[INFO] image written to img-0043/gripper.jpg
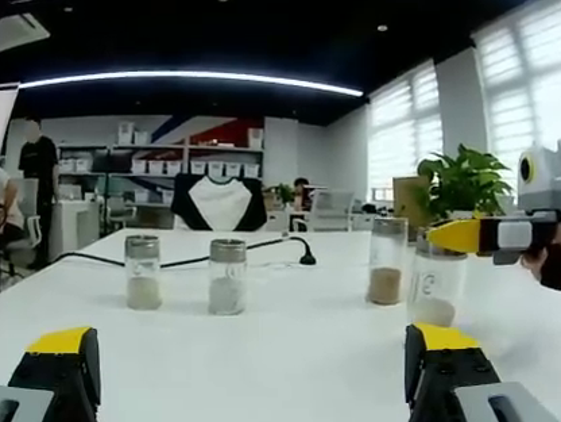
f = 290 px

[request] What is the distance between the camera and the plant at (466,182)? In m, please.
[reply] The scene depth at the plant at (466,182) is 0.79m.
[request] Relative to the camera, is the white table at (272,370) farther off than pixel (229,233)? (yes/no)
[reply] no
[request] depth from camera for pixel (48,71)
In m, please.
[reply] Along the camera's viewing axis, pixel (48,71) is 2.58m out.
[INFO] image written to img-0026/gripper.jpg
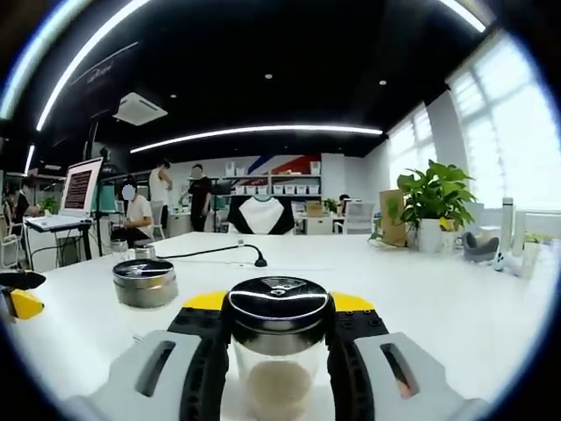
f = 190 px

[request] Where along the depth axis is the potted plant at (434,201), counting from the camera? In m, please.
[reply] The z-distance from the camera to the potted plant at (434,201) is 0.47m.
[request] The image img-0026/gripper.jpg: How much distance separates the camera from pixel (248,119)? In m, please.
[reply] The distance between the lens and pixel (248,119) is 3.41m.
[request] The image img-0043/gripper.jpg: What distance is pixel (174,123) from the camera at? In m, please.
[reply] The estimated depth of pixel (174,123) from the camera is 4.74m.
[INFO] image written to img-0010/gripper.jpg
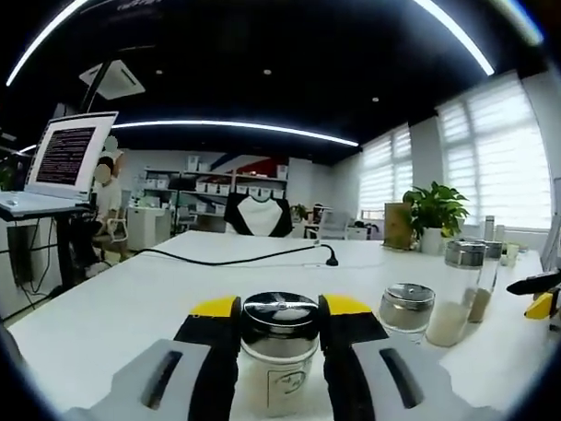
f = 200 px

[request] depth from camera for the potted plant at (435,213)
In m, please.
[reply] Along the camera's viewing axis, the potted plant at (435,213) is 0.70m out.
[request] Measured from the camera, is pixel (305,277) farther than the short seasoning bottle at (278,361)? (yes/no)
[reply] yes
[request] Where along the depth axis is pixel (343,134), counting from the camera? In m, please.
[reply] In this image, the depth of pixel (343,134) is roughly 3.77m.
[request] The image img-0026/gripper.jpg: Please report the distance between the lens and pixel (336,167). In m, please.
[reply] The range from the camera to pixel (336,167) is 4.79m.
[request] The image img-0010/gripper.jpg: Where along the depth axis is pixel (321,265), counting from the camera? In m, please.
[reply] Looking through the camera, pixel (321,265) is about 0.53m away.
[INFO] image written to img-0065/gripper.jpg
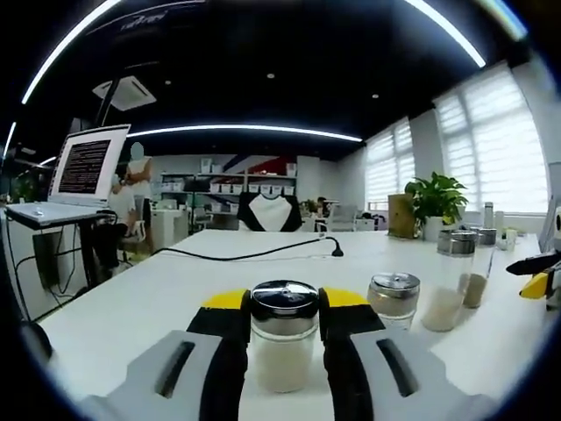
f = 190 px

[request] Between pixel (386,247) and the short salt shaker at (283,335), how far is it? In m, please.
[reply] Going straight from the short salt shaker at (283,335) to pixel (386,247) covers 0.69m.
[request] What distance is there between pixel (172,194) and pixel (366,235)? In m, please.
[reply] As the crow flies, pixel (172,194) to pixel (366,235) is 5.18m.
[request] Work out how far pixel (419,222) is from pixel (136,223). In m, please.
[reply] The direct distance between pixel (419,222) and pixel (136,223) works out to 2.60m.
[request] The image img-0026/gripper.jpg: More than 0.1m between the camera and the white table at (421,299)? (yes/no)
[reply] yes
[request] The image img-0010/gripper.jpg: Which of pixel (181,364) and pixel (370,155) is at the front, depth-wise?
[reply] Of pixel (370,155) and pixel (181,364), the one nearer the lens is pixel (181,364).
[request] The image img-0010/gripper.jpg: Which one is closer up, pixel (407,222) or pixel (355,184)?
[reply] For pixel (407,222) versus pixel (355,184), closer to the camera is pixel (407,222).
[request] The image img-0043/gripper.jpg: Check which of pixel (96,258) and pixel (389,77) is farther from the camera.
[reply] Comparing pixel (389,77) and pixel (96,258), the more distant object is pixel (389,77).
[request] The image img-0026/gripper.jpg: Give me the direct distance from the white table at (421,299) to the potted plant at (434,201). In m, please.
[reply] As the crow flies, the white table at (421,299) to the potted plant at (434,201) is 0.41m.
